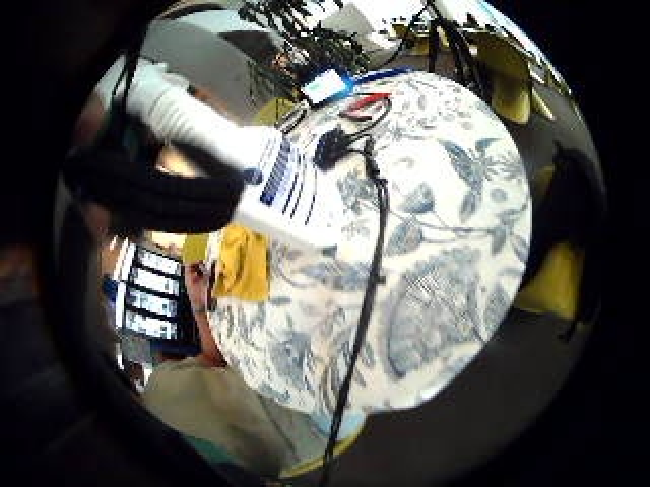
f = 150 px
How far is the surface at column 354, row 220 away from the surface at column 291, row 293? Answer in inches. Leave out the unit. 4.9
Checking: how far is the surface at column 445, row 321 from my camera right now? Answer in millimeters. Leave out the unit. 91
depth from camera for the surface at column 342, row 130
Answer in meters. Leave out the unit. 0.245
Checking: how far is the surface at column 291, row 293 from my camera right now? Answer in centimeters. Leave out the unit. 19.0
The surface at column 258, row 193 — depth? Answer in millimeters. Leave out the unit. 101
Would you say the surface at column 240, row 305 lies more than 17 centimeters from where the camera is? yep
